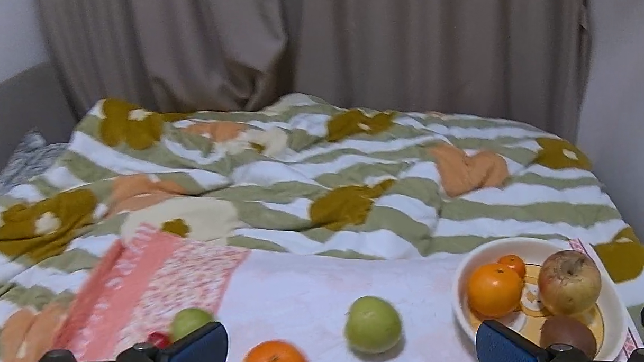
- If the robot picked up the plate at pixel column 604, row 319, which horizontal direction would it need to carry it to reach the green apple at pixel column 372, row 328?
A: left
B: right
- A: left
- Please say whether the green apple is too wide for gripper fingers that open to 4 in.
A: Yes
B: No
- B: No
